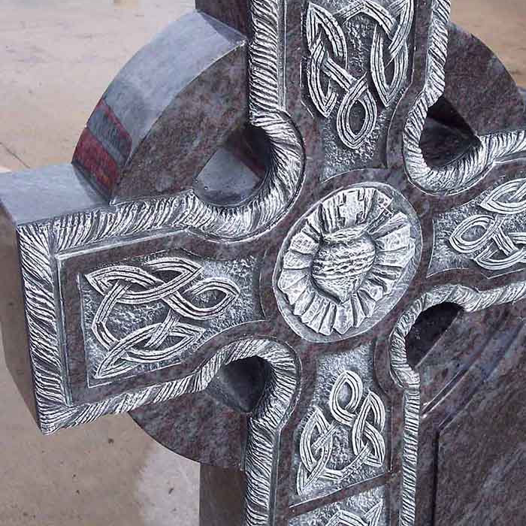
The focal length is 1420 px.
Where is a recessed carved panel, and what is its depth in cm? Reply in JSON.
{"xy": [157, 311], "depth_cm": 130.2}
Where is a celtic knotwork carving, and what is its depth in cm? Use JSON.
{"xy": [340, 61], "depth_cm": 127.8}
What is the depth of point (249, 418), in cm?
142.7
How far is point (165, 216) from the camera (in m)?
1.272
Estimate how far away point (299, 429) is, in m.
1.448
